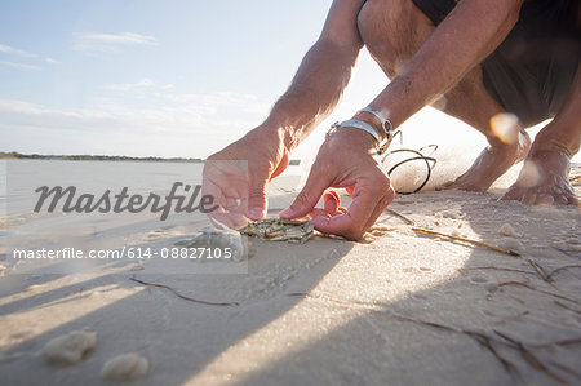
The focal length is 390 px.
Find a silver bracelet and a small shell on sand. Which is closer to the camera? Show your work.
Silver bracelet: at (362, 128), depth ≈ 47.5 cm
Small shell on sand: at (69, 347), depth ≈ 25.6 cm
Compare the depths: 25.6 < 47.5
Closer: small shell on sand
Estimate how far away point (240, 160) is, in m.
0.533
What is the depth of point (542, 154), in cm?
70.5
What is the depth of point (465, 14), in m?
0.503
